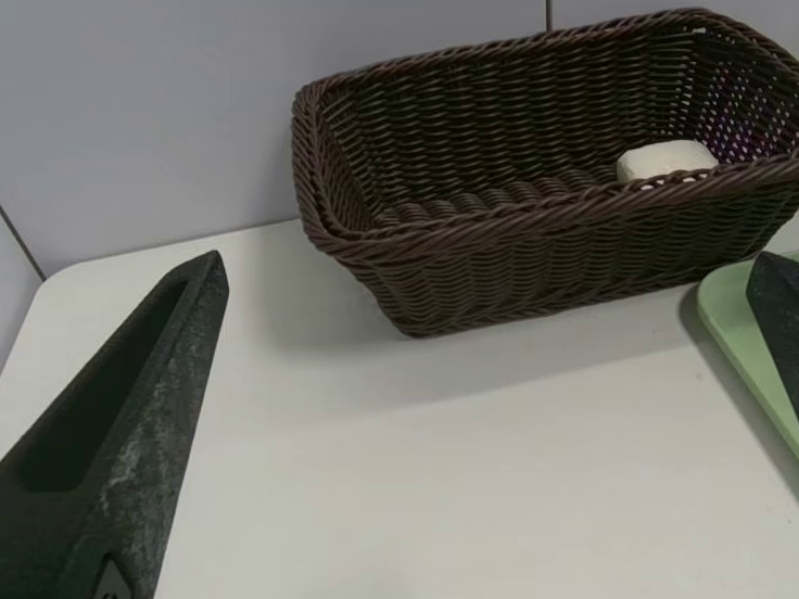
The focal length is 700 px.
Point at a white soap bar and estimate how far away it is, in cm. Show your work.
Pixel: (645, 156)
Endpoints: (617, 167), (709, 151)
Apparent size = √((709 − 617)² + (167 − 151)²) = 93 px
Real size ≈ 6.0 cm
Depth = focal length × real size / apparent size = 700 × 6.0 / 93 = 45.2 cm
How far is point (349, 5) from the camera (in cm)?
45.0
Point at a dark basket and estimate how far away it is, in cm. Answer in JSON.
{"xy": [461, 142], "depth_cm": 49.9}
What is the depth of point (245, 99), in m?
0.48
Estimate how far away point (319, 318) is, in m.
0.45
